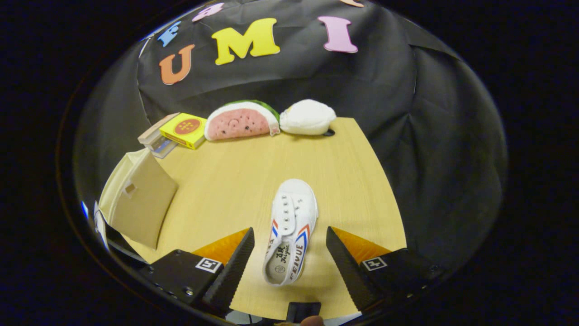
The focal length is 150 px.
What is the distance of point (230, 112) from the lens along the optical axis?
435 mm

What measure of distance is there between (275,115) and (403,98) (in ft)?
2.42

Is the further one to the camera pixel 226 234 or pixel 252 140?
pixel 252 140

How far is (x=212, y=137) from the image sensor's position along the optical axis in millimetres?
482

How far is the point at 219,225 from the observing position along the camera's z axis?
0.25 m

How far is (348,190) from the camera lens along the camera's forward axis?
0.30 meters

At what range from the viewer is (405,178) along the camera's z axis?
2.216 ft

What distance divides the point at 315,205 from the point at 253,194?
148mm

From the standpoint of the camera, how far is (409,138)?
615 mm

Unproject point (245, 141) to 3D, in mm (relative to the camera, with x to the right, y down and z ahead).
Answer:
(-176, -102, 509)

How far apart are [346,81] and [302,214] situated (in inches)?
27.79

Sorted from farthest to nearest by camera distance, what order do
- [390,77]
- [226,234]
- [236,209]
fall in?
[390,77]
[236,209]
[226,234]

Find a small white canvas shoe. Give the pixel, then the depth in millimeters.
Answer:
(291, 229), 198 millimeters

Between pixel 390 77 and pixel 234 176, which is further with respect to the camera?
pixel 390 77

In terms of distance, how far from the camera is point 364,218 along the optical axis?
239mm

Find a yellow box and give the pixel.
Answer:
(184, 130)

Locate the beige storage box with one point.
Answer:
(138, 204)

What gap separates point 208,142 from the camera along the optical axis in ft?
1.74

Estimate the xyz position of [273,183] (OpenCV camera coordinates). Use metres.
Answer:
(-0.048, 0.046, 0.342)

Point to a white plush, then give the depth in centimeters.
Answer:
(307, 117), 42.6 centimeters

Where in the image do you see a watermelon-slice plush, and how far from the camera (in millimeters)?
(242, 121), 456 millimeters

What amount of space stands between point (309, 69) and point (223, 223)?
749 millimetres

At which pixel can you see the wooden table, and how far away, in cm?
[226,181], 35.6 cm
